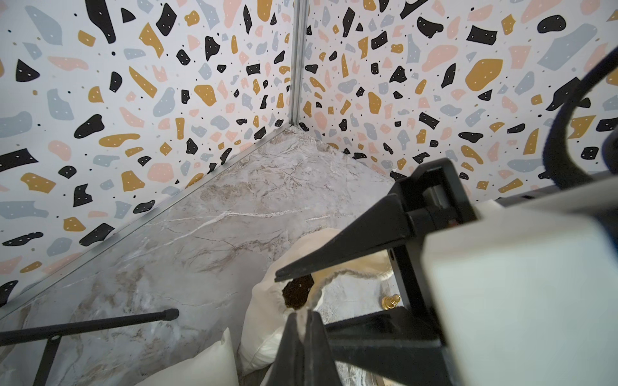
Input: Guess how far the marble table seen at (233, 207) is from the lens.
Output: 21.5 in
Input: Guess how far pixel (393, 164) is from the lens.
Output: 28.6 in
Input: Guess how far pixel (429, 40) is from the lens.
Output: 19.7 in
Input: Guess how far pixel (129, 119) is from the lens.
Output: 16.1 in
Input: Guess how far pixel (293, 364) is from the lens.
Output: 2.6 in
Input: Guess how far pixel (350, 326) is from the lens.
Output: 5.1 in
